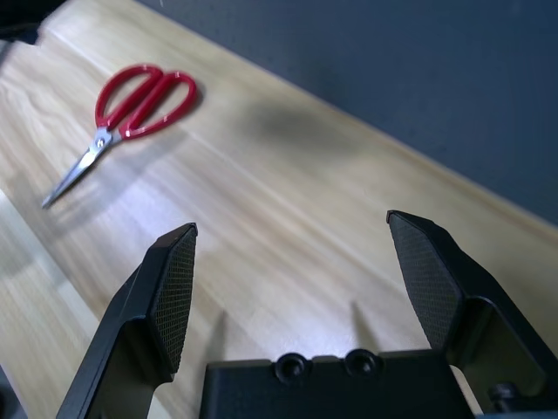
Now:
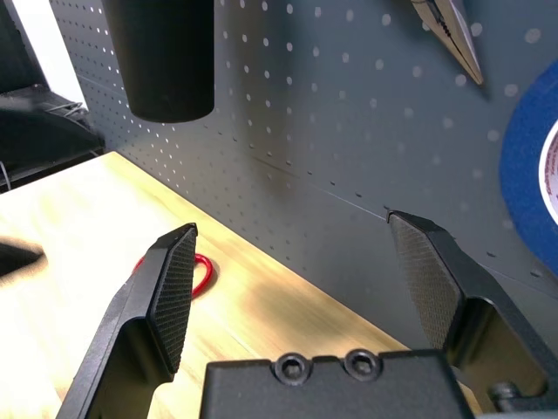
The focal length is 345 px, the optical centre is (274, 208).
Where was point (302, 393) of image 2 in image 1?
on the gripper
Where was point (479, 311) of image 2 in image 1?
on the gripper
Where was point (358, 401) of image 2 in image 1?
on the gripper
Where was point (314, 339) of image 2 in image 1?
[322, 164]
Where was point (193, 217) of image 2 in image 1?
[173, 37]
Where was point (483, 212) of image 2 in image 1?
out of view
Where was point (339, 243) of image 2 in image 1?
[357, 29]
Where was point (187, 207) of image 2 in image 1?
[165, 26]
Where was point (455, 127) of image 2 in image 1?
out of view
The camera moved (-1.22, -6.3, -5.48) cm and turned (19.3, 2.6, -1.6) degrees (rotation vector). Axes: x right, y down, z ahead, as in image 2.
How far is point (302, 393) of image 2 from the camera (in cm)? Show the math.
In image 1: it moves with the camera, so can't triangulate
Estimated depth ~ 5.8 cm
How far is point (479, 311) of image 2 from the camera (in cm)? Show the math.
In image 1: it moves with the camera, so can't triangulate
Estimated depth ~ 7.9 cm
